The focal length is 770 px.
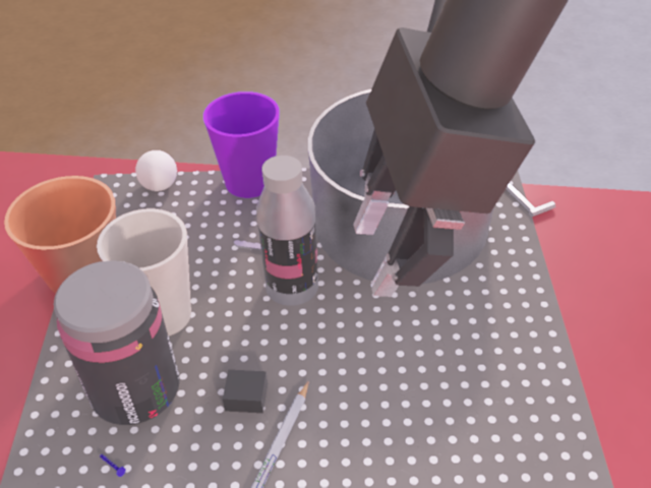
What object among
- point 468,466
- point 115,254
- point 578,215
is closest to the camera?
point 468,466

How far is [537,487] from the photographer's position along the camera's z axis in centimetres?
53.8

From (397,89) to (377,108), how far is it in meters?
0.03

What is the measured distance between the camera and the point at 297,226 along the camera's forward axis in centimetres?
59.7

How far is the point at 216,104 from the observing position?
73.5 centimetres

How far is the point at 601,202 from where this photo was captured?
0.74 meters

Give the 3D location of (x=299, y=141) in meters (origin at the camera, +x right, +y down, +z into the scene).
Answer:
(-0.063, -0.249, 1.870)

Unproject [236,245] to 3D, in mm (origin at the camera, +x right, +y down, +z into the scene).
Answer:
(-82, 1, 711)

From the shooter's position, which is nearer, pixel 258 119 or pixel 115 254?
pixel 115 254

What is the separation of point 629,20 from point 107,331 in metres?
2.13

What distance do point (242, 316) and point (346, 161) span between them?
0.657 ft

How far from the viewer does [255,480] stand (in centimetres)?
53.9

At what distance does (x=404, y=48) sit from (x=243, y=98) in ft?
1.17

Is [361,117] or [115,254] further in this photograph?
[361,117]

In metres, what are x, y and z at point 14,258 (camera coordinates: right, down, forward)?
(-0.288, 0.014, 0.712)

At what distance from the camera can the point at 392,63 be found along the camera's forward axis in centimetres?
42.6

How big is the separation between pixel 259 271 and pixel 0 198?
0.949 ft

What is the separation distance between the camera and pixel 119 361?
1.711ft

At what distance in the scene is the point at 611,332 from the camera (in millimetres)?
633

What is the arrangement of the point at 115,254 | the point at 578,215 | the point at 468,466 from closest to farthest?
1. the point at 468,466
2. the point at 115,254
3. the point at 578,215

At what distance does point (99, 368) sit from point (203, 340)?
125 mm

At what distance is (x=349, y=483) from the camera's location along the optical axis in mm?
544
